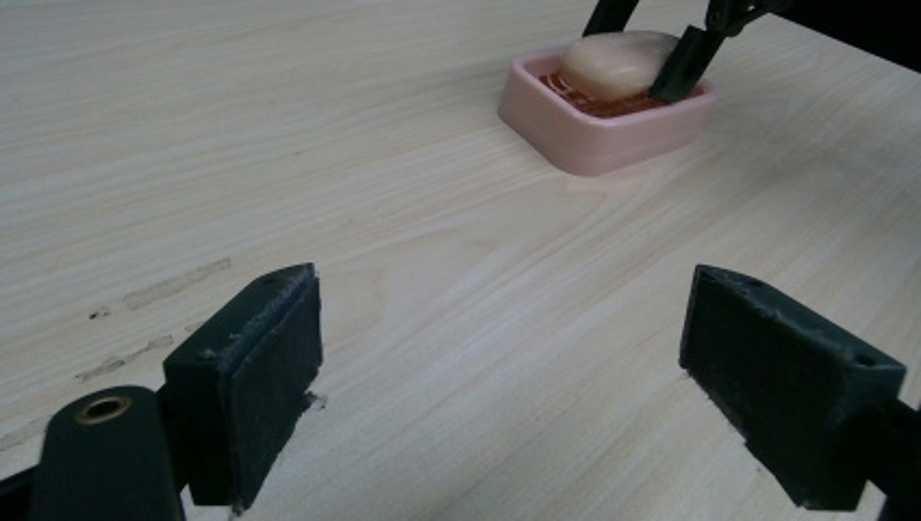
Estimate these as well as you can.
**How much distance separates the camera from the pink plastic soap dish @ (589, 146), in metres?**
0.259 metres.

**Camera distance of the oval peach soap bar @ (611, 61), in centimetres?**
26.2 centimetres.

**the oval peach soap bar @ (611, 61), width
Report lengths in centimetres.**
5.6 centimetres.

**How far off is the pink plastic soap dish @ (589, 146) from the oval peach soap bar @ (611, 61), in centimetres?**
5.0 centimetres.

